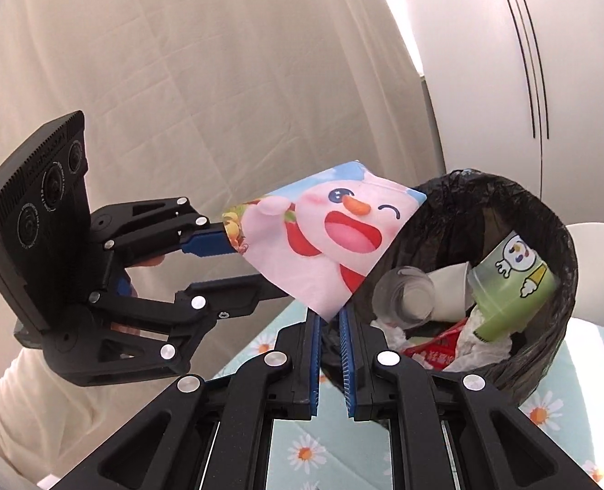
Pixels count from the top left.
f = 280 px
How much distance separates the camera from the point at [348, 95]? 78.0 centimeters
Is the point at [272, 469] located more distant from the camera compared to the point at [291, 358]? Yes
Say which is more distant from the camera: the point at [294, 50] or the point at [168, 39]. The point at [294, 50]
